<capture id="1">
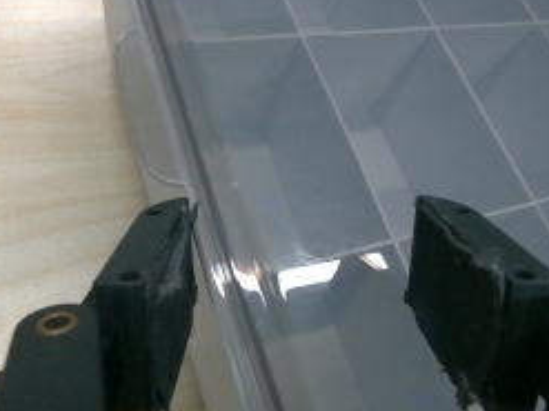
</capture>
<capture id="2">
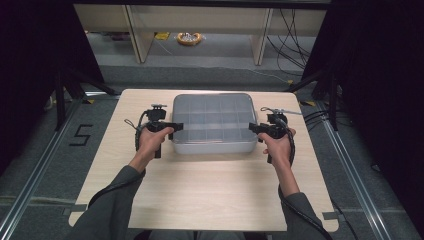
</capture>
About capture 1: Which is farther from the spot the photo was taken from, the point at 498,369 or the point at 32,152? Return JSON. {"answer": "point at 32,152"}
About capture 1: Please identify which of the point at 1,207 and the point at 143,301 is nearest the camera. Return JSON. {"answer": "point at 143,301"}
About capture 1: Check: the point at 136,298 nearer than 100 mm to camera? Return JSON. {"answer": true}
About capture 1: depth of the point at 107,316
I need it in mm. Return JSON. {"answer_mm": 69}
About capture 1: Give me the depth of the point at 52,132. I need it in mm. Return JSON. {"answer_mm": 189}
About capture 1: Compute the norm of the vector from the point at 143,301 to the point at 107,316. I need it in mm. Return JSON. {"answer_mm": 6}
